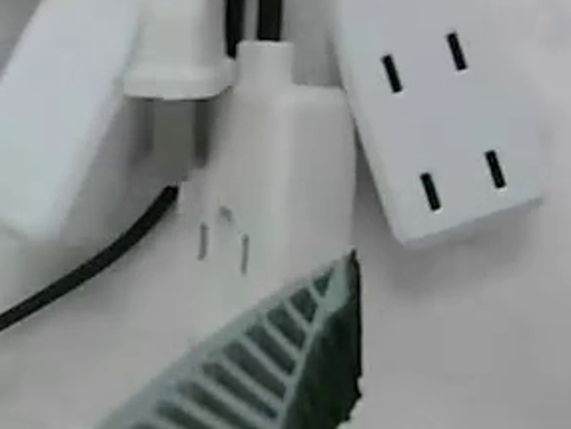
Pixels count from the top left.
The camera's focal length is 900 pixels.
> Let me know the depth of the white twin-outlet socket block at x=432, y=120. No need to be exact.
17 centimeters
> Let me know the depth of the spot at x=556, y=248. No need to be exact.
18 centimeters
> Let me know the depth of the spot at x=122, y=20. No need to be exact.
16 centimeters
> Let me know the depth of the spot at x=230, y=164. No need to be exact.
17 centimeters
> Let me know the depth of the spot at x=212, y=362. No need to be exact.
11 centimeters
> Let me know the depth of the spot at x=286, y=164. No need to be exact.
17 centimeters
